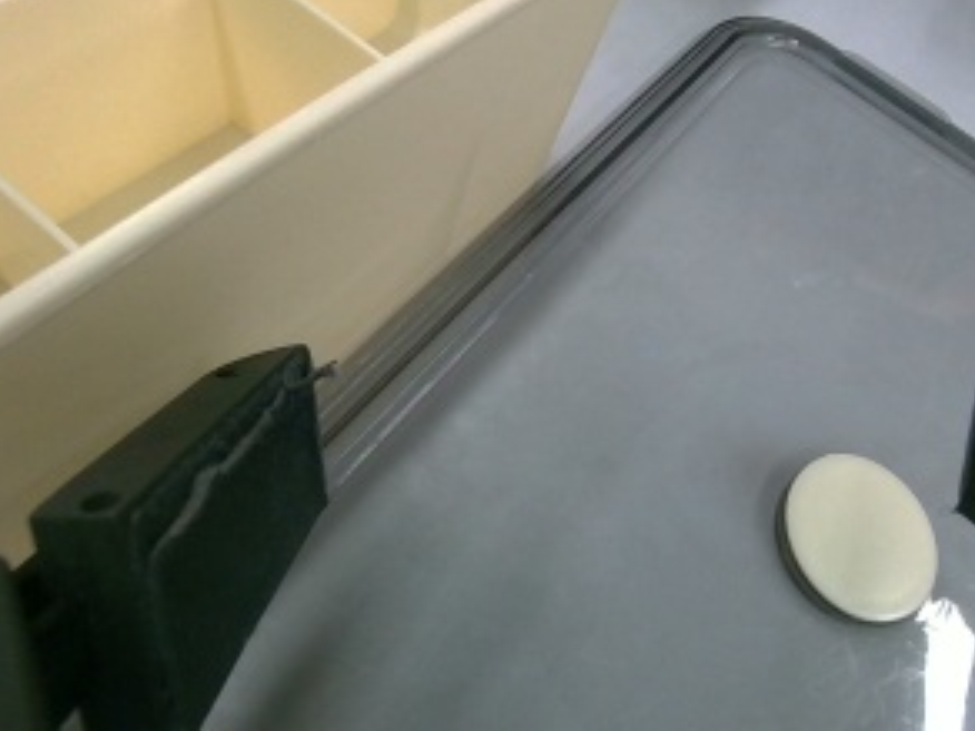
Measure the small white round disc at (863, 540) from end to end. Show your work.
Real size ≈ 3.4 cm
Edge pixels: (806, 472), (917, 605)
Size in pixels = √((917 - 806)² + (605 - 472)²) = 173 px
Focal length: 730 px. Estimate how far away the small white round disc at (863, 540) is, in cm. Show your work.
Distance from the camera = focal length × real size / size in pixels = 730 × 3.4 / 173 = 14.3 cm
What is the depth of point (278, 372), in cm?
8.1
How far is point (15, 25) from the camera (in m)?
0.111
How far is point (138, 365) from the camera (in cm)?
7.6
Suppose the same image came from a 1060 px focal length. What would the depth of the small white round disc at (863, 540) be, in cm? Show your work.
Distance from the camera = focal length × real size / size in pixels = 1060 × 3.4 / 173 = 20.8 cm
